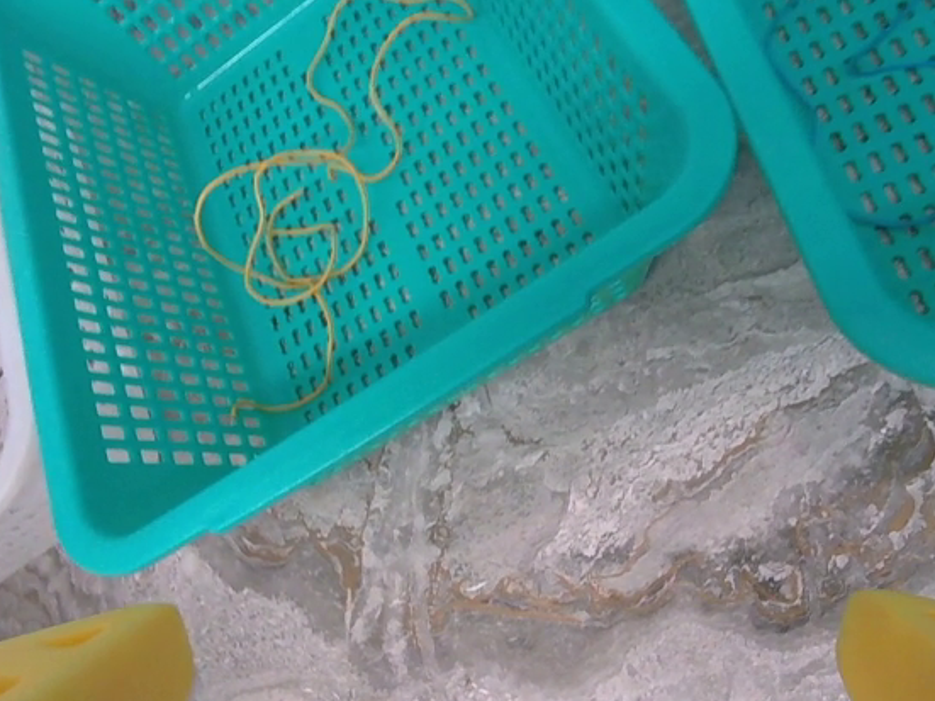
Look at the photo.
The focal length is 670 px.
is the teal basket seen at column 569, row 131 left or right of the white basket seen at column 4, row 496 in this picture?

right

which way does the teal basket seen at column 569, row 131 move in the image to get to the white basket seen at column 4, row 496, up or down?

down

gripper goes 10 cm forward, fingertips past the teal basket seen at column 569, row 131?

nope

